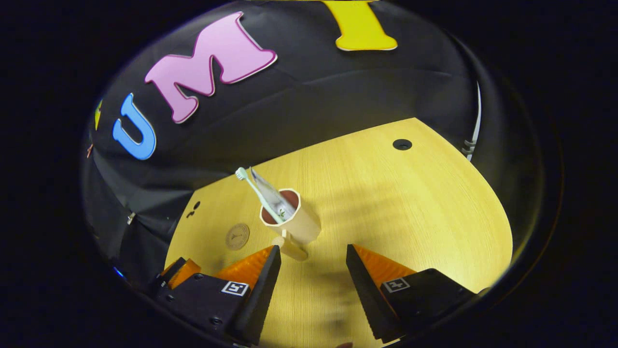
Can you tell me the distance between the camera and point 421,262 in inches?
6.11

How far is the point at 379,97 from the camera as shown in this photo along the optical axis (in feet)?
1.212

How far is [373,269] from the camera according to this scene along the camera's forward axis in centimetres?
8.7

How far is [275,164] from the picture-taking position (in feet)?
1.800

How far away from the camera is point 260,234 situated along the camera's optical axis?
1.094 ft

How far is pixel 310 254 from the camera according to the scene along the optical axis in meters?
0.250

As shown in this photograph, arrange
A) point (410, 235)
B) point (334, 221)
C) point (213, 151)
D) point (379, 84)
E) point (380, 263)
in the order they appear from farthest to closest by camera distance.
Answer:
1. point (213, 151)
2. point (379, 84)
3. point (334, 221)
4. point (410, 235)
5. point (380, 263)

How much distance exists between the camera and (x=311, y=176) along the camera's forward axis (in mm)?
416

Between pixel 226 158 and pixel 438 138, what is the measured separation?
71.1 centimetres

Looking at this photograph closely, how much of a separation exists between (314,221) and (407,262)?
0.182 m

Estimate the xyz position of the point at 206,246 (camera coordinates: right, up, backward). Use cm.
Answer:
(-33.2, -25.1, -37.1)

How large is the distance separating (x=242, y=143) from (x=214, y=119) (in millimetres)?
137

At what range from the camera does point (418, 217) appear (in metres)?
0.213

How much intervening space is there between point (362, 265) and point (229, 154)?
21.94 inches

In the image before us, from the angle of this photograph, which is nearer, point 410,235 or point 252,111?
point 410,235

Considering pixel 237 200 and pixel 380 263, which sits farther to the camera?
pixel 237 200

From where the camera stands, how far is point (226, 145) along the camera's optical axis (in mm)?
463

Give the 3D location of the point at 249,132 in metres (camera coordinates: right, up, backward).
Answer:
(-0.188, 0.162, -0.437)

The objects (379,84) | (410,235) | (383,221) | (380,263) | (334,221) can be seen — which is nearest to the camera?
(380,263)

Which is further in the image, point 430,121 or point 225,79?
point 430,121

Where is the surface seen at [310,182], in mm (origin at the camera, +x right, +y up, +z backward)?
(2, -13, -400)

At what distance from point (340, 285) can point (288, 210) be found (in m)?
0.168

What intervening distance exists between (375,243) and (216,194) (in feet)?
2.100
